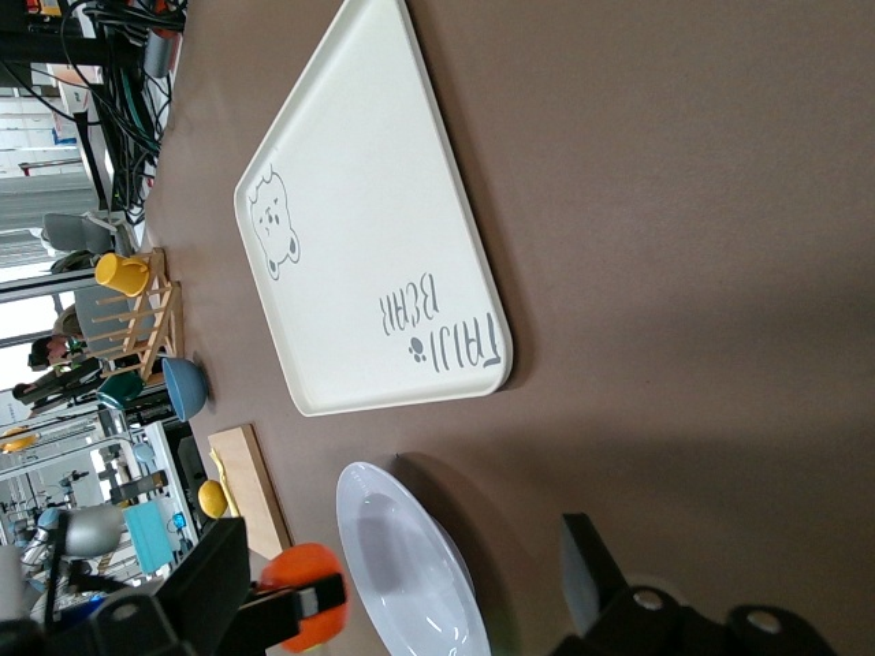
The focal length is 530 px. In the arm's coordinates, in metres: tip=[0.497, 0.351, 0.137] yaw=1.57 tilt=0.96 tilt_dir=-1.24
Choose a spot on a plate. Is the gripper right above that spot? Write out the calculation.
Plate: at (405, 567)
Spot straight below the gripper: (659, 389)
Error right in the picture ≈ -0.205 m
Error up in the picture ≈ -0.268 m
Picture right, in the arm's axes = (cos(yaw), sin(yaw)) = (cos(1.57), sin(1.57)) = (0.001, 1.000)
Picture up, in the arm's axes = (-sin(yaw), cos(yaw)) = (-1.000, 0.001)
Move = error right · picture right + error up · picture up = -0.205 · (0.001, 1.000) + (-0.268) · (-1.000, 0.001) = (0.268, -0.205) m
Goal = tip + move = (0.497, 0.351) + (0.268, -0.205) = (0.765, 0.146) m
Length of the move = √(0.268² + (-0.205)²) = 0.337 m
Lined up (within 0.02 m)? 0.337 ≥ 0.02, so no
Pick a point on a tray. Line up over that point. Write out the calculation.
Tray: at (362, 245)
Spot straight below the gripper: (659, 389)
Error right in the picture ≈ -0.252 m
Error up in the picture ≈ 0.023 m
Picture right, in the arm's axes = (cos(yaw), sin(yaw)) = (cos(1.57), sin(1.57)) = (0.001, 1.000)
Picture up, in the arm's axes = (-sin(yaw), cos(yaw)) = (-1.000, 0.001)
Move = error right · picture right + error up · picture up = -0.252 · (0.001, 1.000) + 0.023 · (-1.000, 0.001) = (-0.023, -0.252) m
Goal = tip + move = (0.497, 0.351) + (-0.023, -0.252) = (0.474, 0.099) m
Length of the move = √((-0.023)² + (-0.252)²) = 0.253 m
Lined up already (within 0.02 m)? 0.253 ≥ 0.02, so no
